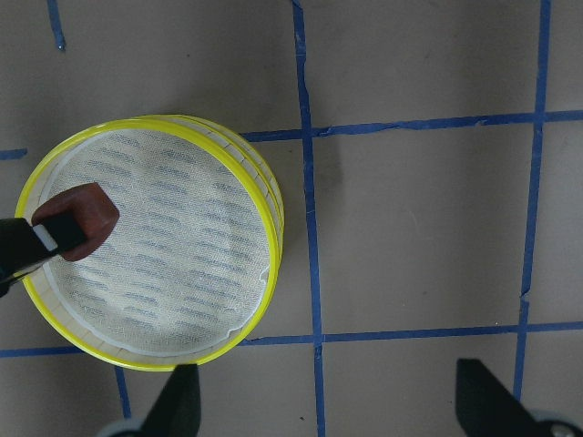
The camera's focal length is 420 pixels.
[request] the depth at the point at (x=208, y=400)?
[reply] Around 0.523 m
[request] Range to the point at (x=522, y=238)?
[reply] Around 0.460 m
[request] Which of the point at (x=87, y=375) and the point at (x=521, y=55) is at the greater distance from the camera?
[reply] The point at (x=87, y=375)
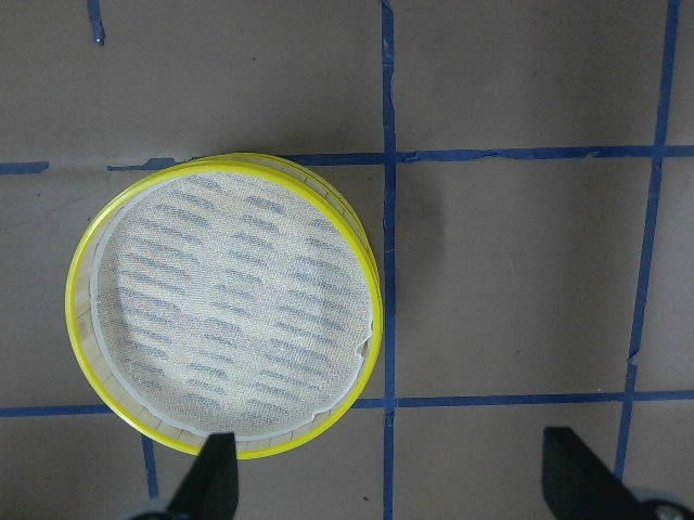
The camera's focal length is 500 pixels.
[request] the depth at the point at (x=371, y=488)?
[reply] Around 0.521 m
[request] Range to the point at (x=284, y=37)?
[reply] Around 0.417 m
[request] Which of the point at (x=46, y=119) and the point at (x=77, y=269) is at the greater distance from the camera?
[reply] The point at (x=46, y=119)
